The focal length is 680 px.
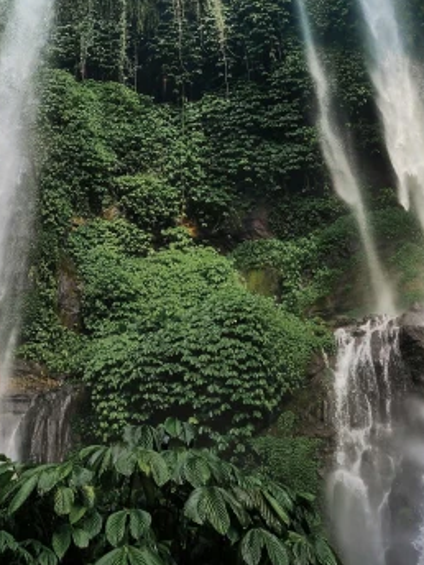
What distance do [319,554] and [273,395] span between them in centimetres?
677

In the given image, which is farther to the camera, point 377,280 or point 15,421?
point 377,280

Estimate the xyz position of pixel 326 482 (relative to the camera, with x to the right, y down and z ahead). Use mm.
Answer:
(1510, 2552, 9411)

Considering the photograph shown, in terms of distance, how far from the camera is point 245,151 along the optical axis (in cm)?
1526

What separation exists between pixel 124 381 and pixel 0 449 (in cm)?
192

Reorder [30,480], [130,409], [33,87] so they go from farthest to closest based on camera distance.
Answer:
[33,87] > [130,409] > [30,480]

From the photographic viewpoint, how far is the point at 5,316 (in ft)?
39.3

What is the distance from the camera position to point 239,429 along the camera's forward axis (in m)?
10.0

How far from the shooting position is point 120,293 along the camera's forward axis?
12.3 meters

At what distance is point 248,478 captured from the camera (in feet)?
12.3

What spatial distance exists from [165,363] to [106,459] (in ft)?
22.9

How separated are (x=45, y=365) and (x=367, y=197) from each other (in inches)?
298

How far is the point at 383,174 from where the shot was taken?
1492 cm

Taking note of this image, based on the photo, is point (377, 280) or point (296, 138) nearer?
point (377, 280)

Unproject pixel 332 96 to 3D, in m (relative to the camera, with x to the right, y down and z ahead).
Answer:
(2.92, -4.49, 15.74)

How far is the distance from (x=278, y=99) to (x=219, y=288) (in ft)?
19.3

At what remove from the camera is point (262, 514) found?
356cm

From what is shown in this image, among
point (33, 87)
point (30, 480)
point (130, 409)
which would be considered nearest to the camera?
point (30, 480)

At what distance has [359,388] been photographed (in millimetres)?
10124

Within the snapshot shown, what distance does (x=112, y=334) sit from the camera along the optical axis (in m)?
11.5

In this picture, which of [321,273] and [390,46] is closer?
[321,273]

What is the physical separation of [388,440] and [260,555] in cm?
655

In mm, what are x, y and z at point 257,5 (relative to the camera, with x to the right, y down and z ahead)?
(1179, -7216, 16745)
